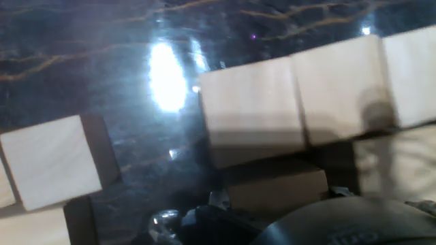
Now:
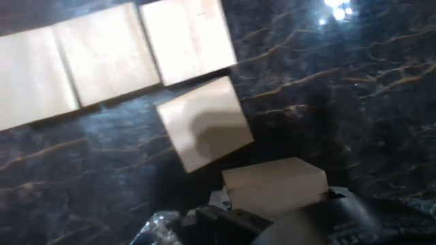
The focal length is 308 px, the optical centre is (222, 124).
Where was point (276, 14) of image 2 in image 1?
out of view
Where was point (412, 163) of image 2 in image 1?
out of view
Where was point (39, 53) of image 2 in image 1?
[275, 85]
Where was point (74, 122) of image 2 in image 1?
hidden
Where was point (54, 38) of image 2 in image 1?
[292, 69]
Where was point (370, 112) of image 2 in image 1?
out of view
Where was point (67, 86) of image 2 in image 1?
[299, 123]
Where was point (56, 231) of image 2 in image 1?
out of view
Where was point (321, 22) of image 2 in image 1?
out of view
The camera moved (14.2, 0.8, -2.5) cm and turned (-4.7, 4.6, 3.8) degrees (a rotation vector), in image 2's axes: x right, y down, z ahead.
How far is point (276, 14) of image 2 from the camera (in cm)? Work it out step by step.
Same point in image 1: out of view, so can't triangulate
Estimated depth ~ 30.3 cm
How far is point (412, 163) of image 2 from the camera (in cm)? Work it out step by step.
Same point in image 1: out of view, so can't triangulate
Estimated depth ~ 35.2 cm
